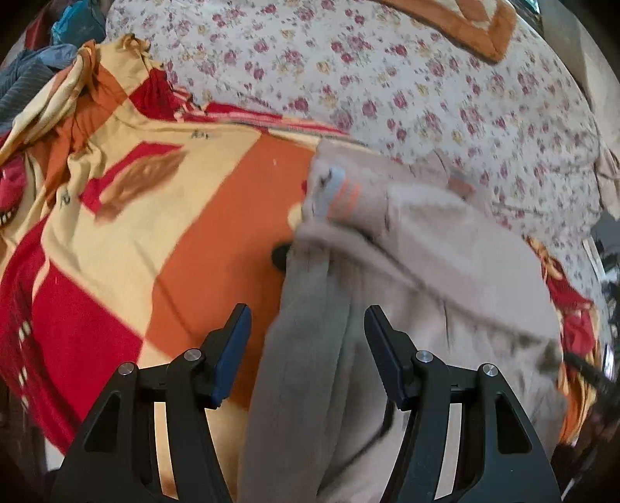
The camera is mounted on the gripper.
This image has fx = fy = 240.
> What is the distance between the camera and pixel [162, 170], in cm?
Roughly 21.4 cm from the viewpoint.
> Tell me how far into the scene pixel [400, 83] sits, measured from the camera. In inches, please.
That's 12.2 in.
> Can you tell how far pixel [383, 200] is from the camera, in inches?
Pixel [383, 200] sits about 6.5 in away.
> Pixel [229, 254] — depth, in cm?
It's roughly 18.2 cm from the lens.
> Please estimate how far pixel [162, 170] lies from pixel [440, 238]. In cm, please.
27.8 cm
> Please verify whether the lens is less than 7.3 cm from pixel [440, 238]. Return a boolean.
false
